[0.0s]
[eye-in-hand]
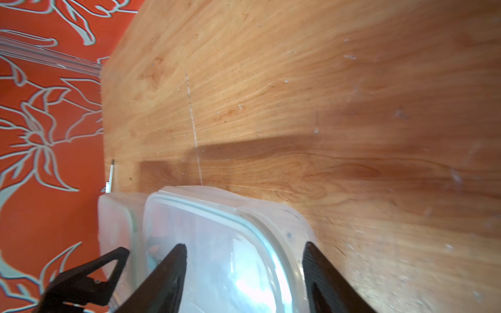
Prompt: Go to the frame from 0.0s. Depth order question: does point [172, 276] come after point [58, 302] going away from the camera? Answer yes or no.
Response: No

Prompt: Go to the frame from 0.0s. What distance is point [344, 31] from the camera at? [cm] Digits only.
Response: 13.0

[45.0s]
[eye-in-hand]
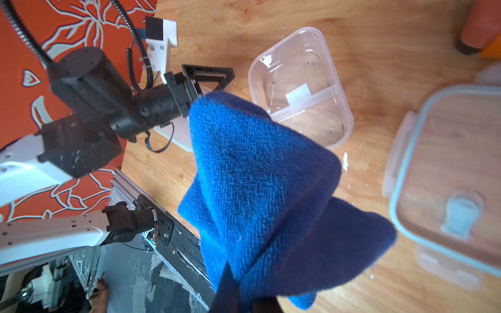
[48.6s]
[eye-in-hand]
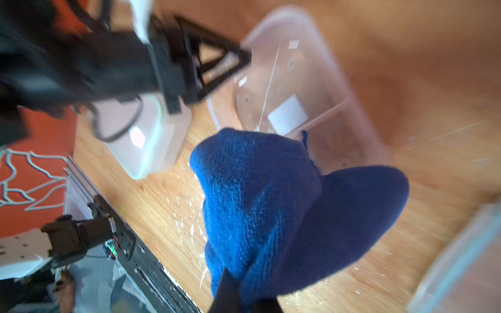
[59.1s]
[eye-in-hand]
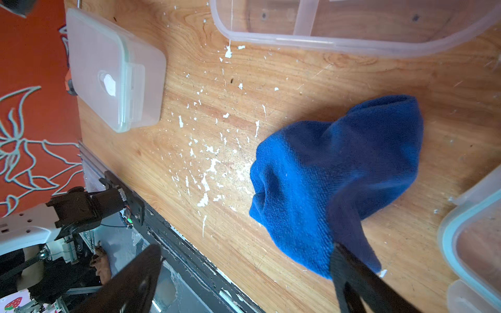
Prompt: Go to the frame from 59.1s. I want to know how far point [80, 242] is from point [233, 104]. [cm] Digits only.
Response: 147.6

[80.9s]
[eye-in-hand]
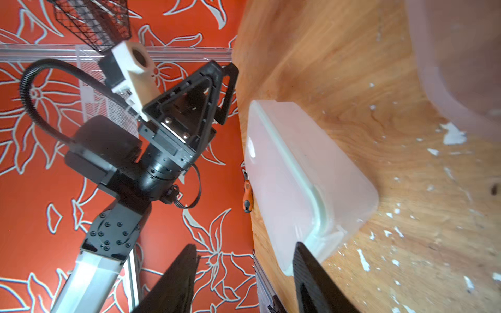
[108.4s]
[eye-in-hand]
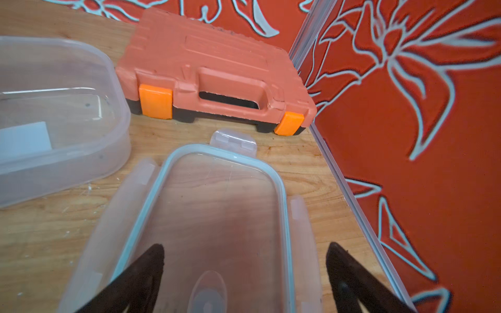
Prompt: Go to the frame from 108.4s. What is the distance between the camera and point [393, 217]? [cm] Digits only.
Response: 27.5

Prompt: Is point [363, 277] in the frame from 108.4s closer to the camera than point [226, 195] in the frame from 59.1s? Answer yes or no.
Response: Yes

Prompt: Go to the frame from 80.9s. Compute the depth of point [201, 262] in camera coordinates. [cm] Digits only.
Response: 65.5

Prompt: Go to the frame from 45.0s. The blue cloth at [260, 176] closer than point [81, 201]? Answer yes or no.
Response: Yes

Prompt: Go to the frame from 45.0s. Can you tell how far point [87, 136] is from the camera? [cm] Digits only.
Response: 25.2

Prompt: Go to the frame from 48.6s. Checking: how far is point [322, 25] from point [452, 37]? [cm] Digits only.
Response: 11.7

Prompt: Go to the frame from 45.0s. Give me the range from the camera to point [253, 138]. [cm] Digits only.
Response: 8.2

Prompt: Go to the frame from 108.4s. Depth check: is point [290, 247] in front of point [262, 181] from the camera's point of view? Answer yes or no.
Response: Yes

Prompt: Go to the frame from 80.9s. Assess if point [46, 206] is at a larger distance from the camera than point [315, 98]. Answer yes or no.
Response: Yes

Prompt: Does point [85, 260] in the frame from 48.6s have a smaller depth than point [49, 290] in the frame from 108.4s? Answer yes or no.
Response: No

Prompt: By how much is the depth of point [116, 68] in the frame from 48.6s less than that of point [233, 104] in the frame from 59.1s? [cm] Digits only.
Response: 8.7

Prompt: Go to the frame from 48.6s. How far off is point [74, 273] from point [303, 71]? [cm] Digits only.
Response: 96.9

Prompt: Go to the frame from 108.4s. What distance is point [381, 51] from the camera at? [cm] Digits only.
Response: 29.6

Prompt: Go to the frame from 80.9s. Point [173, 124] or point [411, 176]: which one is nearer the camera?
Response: point [411, 176]

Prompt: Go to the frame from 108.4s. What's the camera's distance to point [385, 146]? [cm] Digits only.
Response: 28.4

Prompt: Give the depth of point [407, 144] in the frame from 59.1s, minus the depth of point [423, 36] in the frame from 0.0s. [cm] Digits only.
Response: 3.6

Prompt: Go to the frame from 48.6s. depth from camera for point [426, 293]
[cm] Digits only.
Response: 18.3

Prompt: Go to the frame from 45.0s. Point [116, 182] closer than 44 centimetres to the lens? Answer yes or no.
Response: No

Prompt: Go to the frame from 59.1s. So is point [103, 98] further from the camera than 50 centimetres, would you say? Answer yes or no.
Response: No

